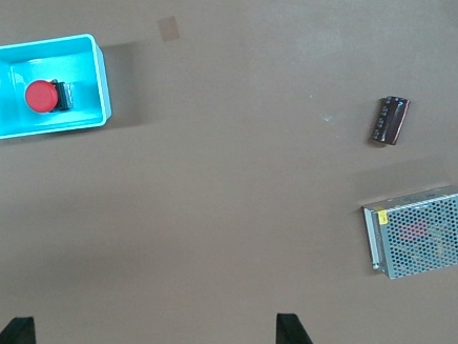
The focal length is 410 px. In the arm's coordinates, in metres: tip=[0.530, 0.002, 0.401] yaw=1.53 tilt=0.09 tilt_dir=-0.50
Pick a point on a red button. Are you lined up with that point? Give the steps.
Red button: at (41, 97)
Where the gripper would land: (188, 166)
Offset right in the picture ~ -0.170 m
Offset up in the picture ~ 0.098 m
Picture right, in the arm's axes = (cos(yaw), sin(yaw)) = (cos(1.53), sin(1.53)) = (0.041, 0.999)
Picture up, in the arm's axes = (-sin(yaw), cos(yaw)) = (-0.999, 0.041)
Move = offset right * picture right + offset up * picture up = -0.170 * (0.041, 0.999) + 0.098 * (-0.999, 0.041) = (-0.105, -0.166) m
Goal = tip + move = (0.530, 0.002) + (-0.105, -0.166) = (0.425, -0.164) m
Length of the move = sqrt((-0.105)**2 + (-0.166)**2) = 0.196 m
Lined up (within 0.02 m)? 0.196 >= 0.02, so no
